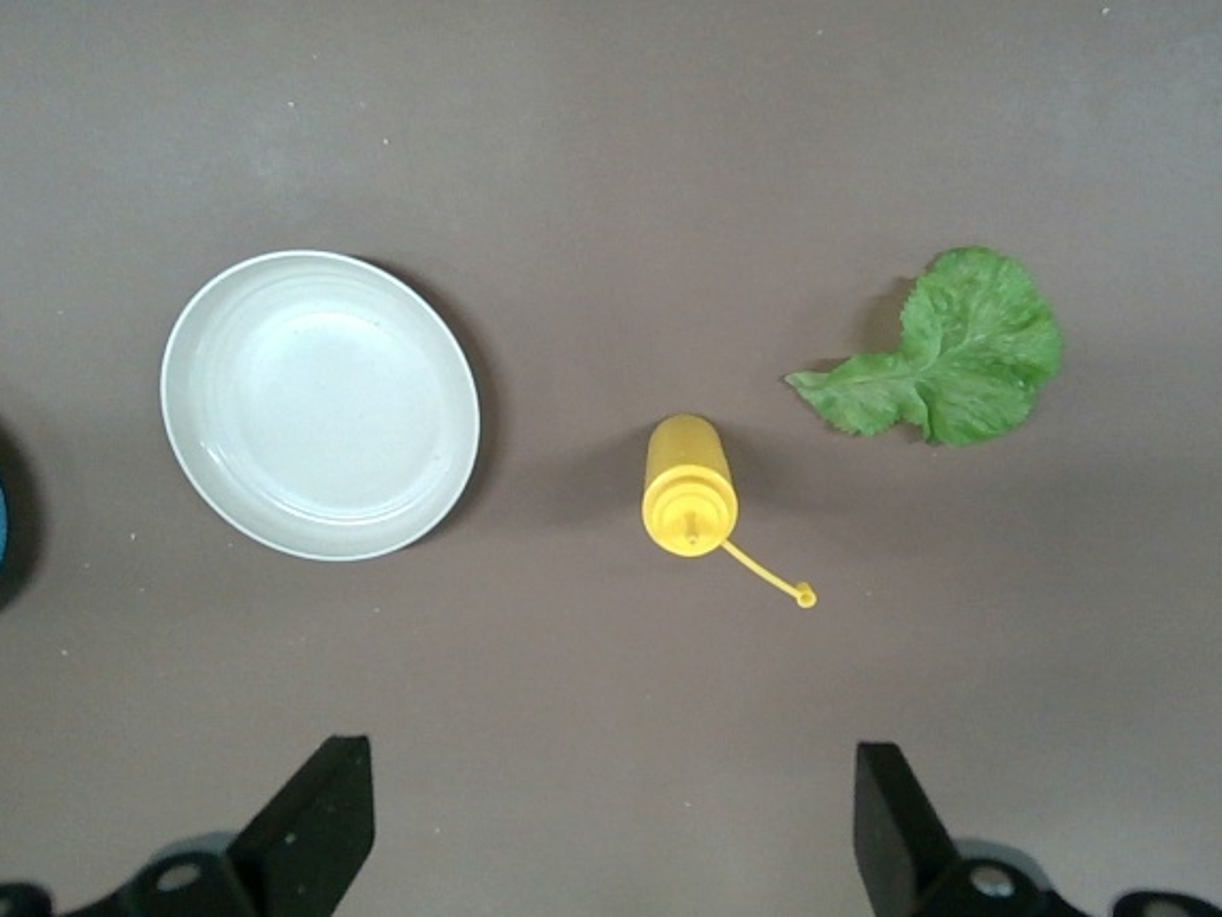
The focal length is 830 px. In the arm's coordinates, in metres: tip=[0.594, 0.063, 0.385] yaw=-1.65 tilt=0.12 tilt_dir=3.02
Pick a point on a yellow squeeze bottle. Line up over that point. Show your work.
Yellow squeeze bottle: pixel (692, 508)
Going straight down, the gripper lands at: (655, 413)
Error right in the image ≈ 0.020 m
Error up in the image ≈ -0.020 m
Image right, in the arm's axes = (cos(yaw), sin(yaw)) = (cos(-1.65), sin(-1.65)) = (-0.079, -0.997)
Image up, in the arm's axes = (-sin(yaw), cos(yaw)) = (0.997, -0.079)
Move = error right × image right + error up × image up = 0.020 × (-0.079, -0.997) + (-0.020) × (0.997, -0.079) = (-0.022, -0.018) m
Goal = tip + move = (0.594, 0.063) + (-0.022, -0.018) = (0.572, 0.045) m
Distance to move = √((-0.022)² + (-0.018)²) = 0.028 m
Lined up before moving (within 0.02 m)? 0.028 ≥ 0.02, so no
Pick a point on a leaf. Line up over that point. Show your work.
Leaf: pixel (979, 350)
Going straight down, the gripper lands at: (655, 413)
Error right in the image ≈ 0.204 m
Error up in the image ≈ 0.040 m
Image right, in the arm's axes = (cos(yaw), sin(yaw)) = (cos(-1.65), sin(-1.65)) = (-0.079, -0.997)
Image up, in the arm's axes = (-sin(yaw), cos(yaw)) = (0.997, -0.079)
Move = error right × image right + error up × image up = 0.204 × (-0.079, -0.997) + 0.040 × (0.997, -0.079) = (0.024, -0.207) m
Goal = tip + move = (0.594, 0.063) + (0.024, -0.207) = (0.618, -0.144) m
Distance to move = √(0.024² + (-0.207)²) = 0.208 m
Lined up before moving (within 0.02 m)? 0.208 ≥ 0.02, so no
